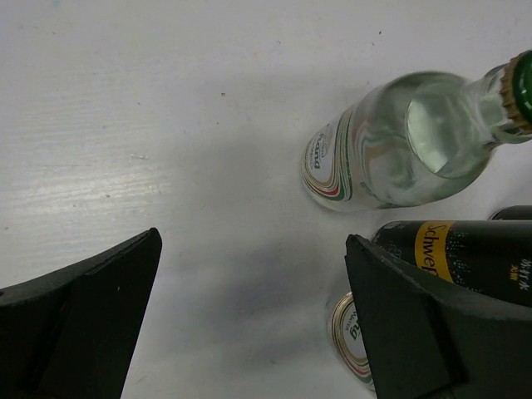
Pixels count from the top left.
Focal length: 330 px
The arm's lateral step to align the jaws with the green-capped bottle @ (418, 140) is 2.7 inches right.
Laterally, the dark can @ (480, 255) lies away from the gripper tips by 4.4 inches right.
Moving straight along its axis, the tool tip reaches the level of the green-capped bottle @ (418, 140) after 0.9 inches.
